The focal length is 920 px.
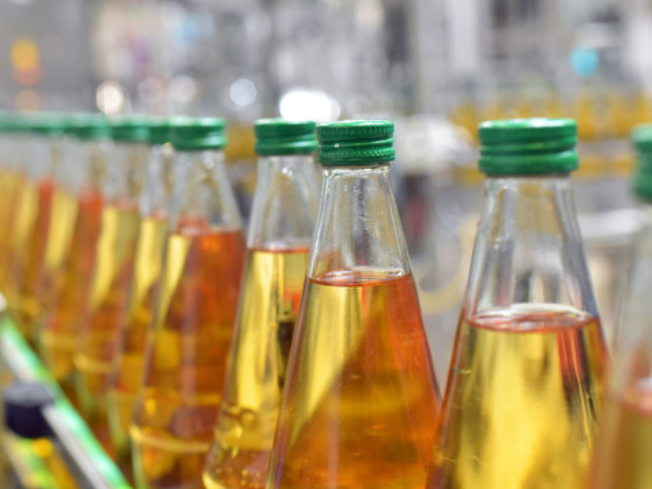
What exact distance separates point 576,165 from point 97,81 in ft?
36.0

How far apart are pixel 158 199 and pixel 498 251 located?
41 cm

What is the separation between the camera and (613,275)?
489 cm

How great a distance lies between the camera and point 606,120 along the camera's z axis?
18.5ft

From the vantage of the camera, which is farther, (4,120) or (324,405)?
(4,120)

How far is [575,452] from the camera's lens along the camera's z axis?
1.27 ft

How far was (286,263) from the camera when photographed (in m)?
0.53

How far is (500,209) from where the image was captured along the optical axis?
0.38 metres

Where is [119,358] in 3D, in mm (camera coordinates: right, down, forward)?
(-167, 92, 734)

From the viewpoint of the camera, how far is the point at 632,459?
290 mm

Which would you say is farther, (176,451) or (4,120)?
(4,120)

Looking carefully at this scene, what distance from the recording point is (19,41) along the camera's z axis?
11955mm

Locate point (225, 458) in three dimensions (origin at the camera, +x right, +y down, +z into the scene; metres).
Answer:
(-0.06, 0.12, 0.53)

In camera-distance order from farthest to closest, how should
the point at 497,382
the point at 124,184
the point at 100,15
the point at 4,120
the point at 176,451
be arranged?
the point at 100,15 → the point at 4,120 → the point at 124,184 → the point at 176,451 → the point at 497,382

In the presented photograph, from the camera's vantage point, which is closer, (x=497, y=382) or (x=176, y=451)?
(x=497, y=382)

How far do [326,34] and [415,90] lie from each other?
379 centimetres

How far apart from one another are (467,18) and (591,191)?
4.84 ft

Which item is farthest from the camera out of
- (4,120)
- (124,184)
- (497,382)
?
(4,120)

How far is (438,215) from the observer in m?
5.09

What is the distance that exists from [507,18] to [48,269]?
1185 cm

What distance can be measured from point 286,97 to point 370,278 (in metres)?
6.47

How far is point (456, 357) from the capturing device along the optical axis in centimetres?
41

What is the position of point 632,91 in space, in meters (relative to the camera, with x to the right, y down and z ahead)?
(1.86, -0.93, 5.79)
